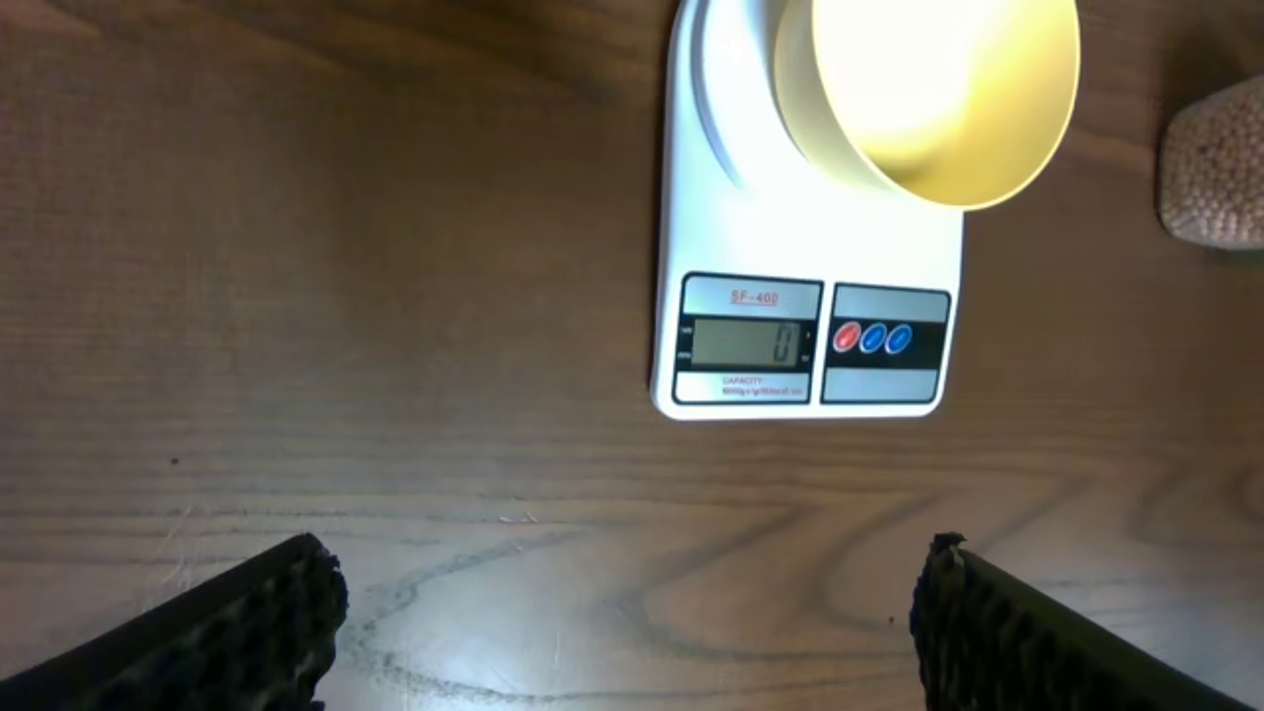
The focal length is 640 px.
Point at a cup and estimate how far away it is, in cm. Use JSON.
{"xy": [929, 85], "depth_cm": 27.1}
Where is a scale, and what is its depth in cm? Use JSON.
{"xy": [810, 263], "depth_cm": 27.8}
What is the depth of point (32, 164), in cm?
20.5
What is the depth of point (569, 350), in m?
0.27
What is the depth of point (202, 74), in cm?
21.9
